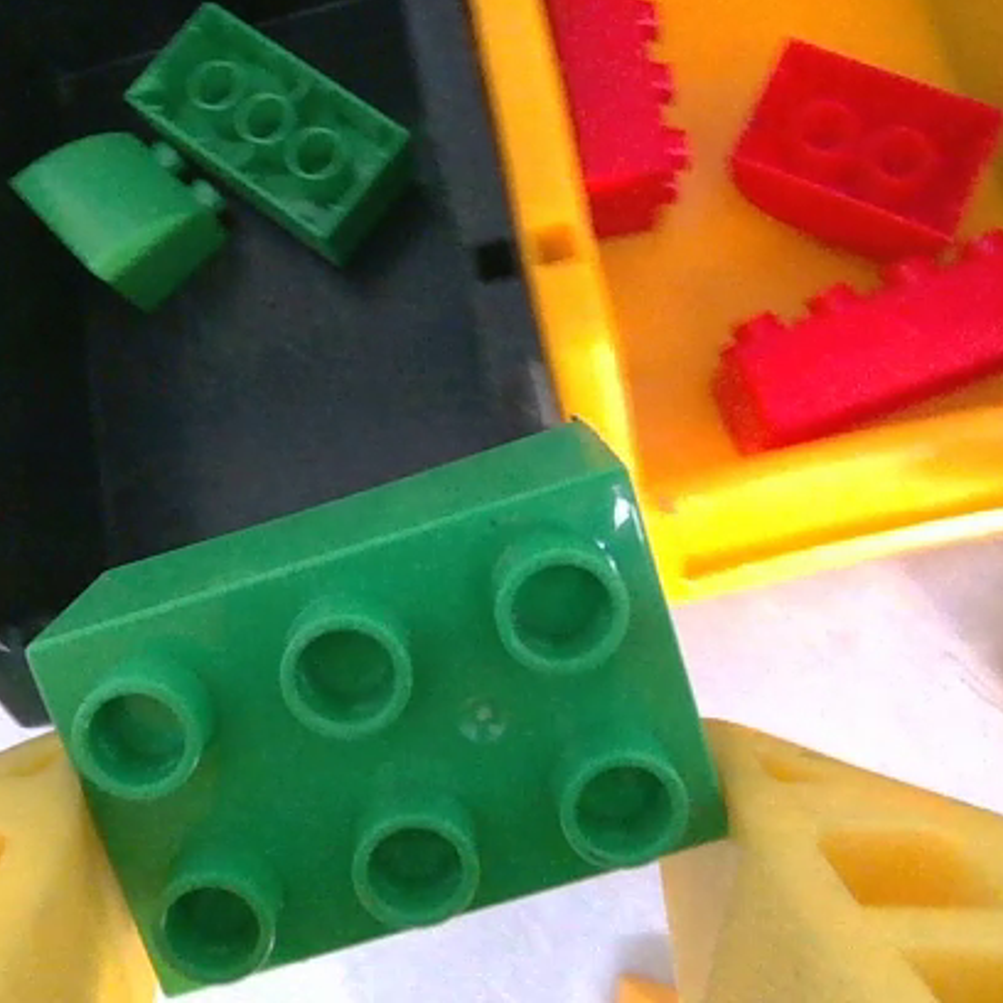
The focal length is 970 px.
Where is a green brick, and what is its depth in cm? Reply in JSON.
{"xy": [399, 706], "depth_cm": 7.2}
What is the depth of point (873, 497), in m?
0.17
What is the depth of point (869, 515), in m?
0.18
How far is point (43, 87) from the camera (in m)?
0.25
